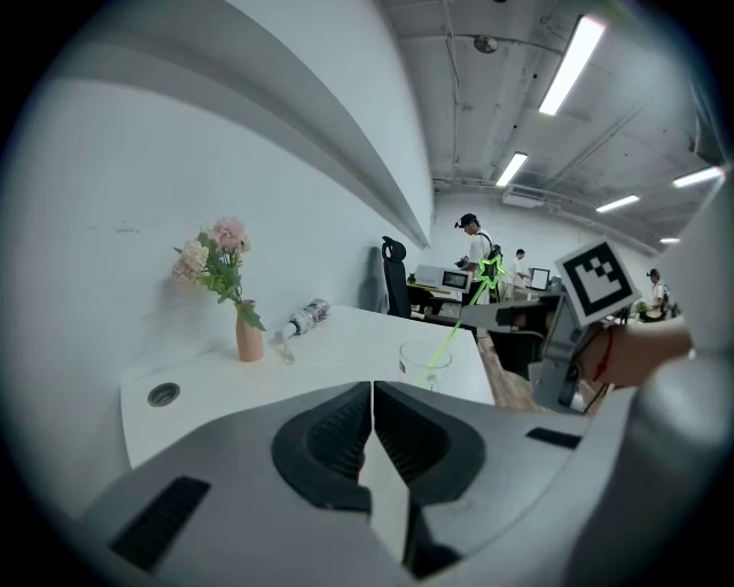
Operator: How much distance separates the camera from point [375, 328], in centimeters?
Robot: I'd say 59.7 cm.
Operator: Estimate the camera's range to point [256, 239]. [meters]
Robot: Estimated at 0.422 m.
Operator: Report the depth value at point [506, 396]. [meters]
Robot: The depth is 1.132 m.
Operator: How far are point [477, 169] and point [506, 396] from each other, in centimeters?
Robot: Just about 429.3 cm.
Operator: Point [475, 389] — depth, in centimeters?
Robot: Around 30.1 cm.
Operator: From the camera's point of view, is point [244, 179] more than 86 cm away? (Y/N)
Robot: N
